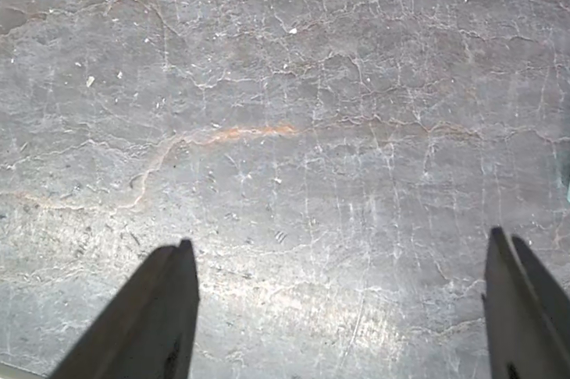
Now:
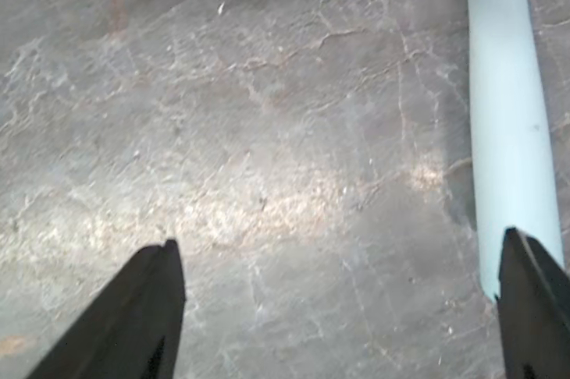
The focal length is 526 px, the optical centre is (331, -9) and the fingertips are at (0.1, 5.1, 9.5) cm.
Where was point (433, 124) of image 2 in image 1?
[557, 109]
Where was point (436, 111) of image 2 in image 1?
[561, 102]
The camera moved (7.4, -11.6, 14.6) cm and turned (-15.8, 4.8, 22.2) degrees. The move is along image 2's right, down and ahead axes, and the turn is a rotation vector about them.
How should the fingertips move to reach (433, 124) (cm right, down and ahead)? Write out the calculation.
In image 1: (557, 109)
Lens distortion: small
Corrected for the turn = (557, 109) rotated by (15.8, -4.8, -22.2) degrees = (506, -118)
Disparity in y = -118 - 124 = -242 px
Pixels from centre = -118 - (-9) = -109 px
Depth = (focal length × move down - pixels from centre × move ahead) / disparity = (526 × (-11.6) - (-109) × 14.6) / (-242) = (-6101.6 - (-1591.4)) / (-242) = -4510.2 / (-242) = 18.6 cm
Right of the camera ≈ 3.6 cm
Down from the camera ≈ 4.4 cm
Offset = (right, down, depth) - fingertips = (3.6, 4.4, 18.6) - (0.1, 5.1, 9.5) = (3.5, -0.7, 9.1) cm
Would closing now pinch that exact spot? no
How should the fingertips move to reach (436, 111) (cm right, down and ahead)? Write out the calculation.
In image 1: (561, 102)
Lens distortion: small
Corrected for the turn = (561, 102) rotated by (15.8, -4.8, -22.2) degrees = (508, -126)
Disparity in y = -126 - 111 = -237 px
Pixels from centre = -126 - (-9) = -117 px
Depth = (focal length × move down - pixels from centre × move ahead) / disparity = (526 × (-11.6) - (-117) × 14.6) / (-237) = (-6101.6 - (-1708.2)) / (-237) = -4393.4 / (-237) = 18.5 cm
Right of the camera ≈ 3.7 cm
Down from the camera ≈ 3.9 cm
Offset = (right, down, depth) - fingertips = (3.7, 3.9, 18.5) - (0.1, 5.1, 9.5) = (3.6, -1.2, 9.0) cm
Would closing now pinch that exact spot? no
